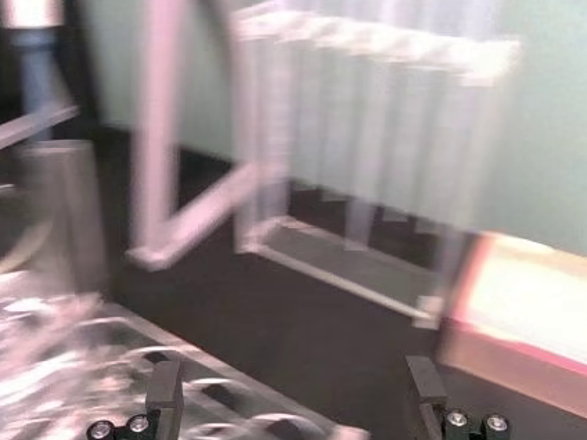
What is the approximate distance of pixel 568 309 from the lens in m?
0.329

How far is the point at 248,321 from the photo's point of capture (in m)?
0.382

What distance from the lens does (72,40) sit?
3.020ft

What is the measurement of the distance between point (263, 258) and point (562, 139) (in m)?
0.452

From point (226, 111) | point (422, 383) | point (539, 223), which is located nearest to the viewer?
point (422, 383)

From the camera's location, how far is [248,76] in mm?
359

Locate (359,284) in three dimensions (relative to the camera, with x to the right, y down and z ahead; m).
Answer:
(0.048, 0.048, 0.413)

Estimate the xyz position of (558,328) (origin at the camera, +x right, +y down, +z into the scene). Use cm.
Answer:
(14.8, 6.1, 31.9)

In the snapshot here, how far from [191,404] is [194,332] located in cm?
6.0

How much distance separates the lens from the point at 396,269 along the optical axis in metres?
0.420

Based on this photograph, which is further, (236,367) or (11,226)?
(236,367)

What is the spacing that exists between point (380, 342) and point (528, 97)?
17.89 inches

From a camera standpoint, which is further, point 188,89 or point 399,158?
point 188,89

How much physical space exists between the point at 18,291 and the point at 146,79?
6.72 inches

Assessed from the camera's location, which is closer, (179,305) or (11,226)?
(11,226)

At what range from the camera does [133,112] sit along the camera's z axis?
1017 mm

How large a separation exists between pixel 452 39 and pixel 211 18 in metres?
0.180

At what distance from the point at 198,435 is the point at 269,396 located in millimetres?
49

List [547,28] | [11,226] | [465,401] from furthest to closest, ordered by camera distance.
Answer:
[547,28], [465,401], [11,226]

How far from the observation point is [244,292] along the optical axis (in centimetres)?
40.7

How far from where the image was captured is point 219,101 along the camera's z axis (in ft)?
3.006

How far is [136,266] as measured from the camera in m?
0.432

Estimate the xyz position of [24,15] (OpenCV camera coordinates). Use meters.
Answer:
(-0.192, -0.146, 0.370)
